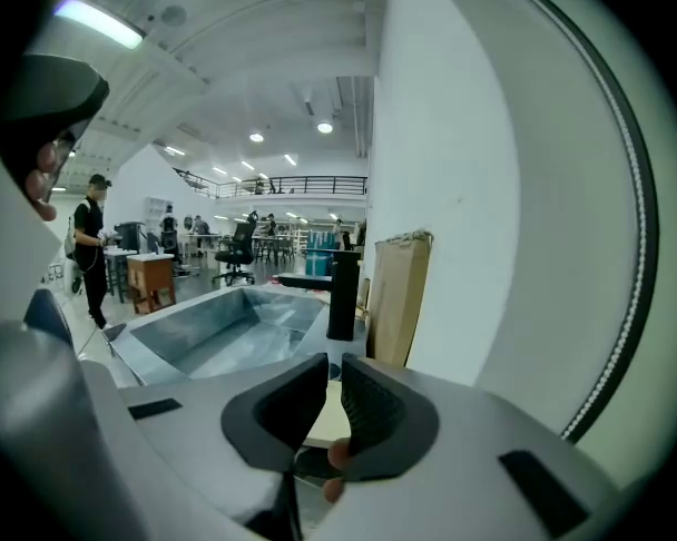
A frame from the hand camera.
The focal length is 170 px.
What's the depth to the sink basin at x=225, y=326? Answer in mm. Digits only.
484
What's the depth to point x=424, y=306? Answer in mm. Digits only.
144
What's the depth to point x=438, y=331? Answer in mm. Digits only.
114
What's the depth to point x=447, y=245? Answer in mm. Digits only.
115
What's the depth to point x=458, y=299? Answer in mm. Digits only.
94
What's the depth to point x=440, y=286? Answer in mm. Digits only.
120
